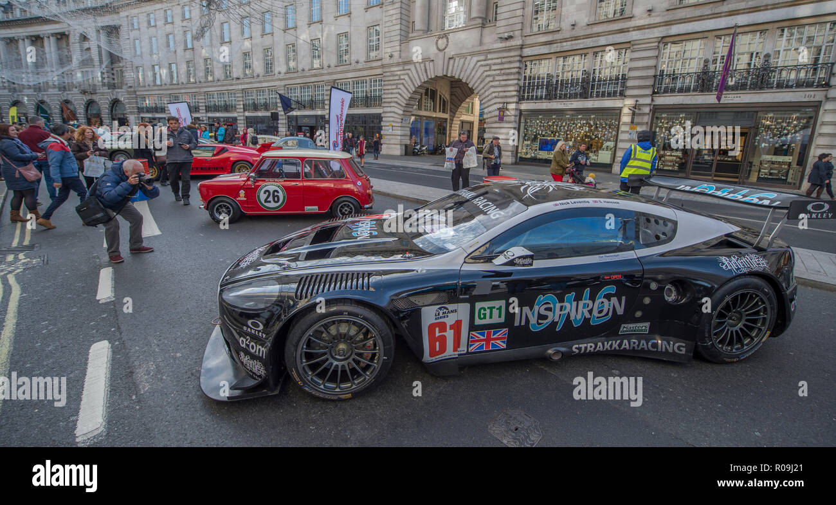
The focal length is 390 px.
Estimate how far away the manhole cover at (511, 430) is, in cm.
250.2
